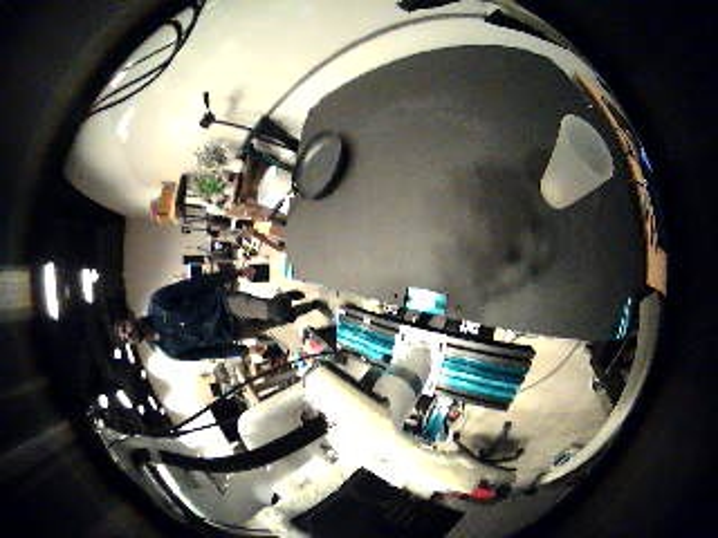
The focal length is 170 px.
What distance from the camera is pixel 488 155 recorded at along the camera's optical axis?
267 mm

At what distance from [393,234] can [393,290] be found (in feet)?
0.45

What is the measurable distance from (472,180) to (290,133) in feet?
4.02

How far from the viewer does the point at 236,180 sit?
1100 mm

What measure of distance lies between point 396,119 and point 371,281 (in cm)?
48.0

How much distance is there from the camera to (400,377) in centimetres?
29.3

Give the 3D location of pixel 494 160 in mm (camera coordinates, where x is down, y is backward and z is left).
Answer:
(-218, -259, -285)

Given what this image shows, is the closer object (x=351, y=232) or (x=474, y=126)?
(x=474, y=126)

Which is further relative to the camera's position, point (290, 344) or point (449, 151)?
point (290, 344)

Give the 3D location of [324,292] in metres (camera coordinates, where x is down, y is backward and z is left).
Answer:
(0.305, -1.871, 0.371)

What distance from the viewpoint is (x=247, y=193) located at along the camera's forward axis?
1148 mm

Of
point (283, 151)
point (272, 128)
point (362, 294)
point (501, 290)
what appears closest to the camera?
point (501, 290)

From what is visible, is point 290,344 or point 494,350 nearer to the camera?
point 494,350

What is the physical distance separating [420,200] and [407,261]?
14.5cm

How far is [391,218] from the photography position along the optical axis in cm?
41.7

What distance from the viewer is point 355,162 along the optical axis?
498 millimetres

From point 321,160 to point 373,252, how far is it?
1.408 feet

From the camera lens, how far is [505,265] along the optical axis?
258 mm

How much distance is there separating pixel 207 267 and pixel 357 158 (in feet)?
17.41

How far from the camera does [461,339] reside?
0.38 m

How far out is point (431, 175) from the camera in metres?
0.35

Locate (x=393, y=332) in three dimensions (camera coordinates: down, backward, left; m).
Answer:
(0.205, -0.493, -0.108)

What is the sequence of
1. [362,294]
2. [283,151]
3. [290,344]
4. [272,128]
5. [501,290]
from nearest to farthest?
[501,290]
[362,294]
[272,128]
[283,151]
[290,344]
